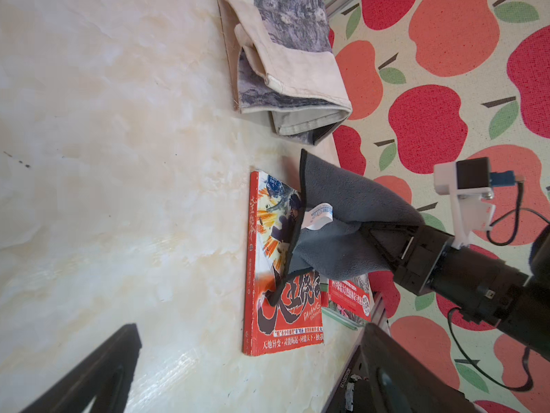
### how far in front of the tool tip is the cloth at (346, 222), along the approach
0.219 m

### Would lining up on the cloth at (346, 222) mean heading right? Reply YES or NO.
YES

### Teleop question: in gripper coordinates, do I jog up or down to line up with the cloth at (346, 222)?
down

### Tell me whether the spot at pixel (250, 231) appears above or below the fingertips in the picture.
above

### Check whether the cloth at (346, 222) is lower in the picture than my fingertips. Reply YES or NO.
NO

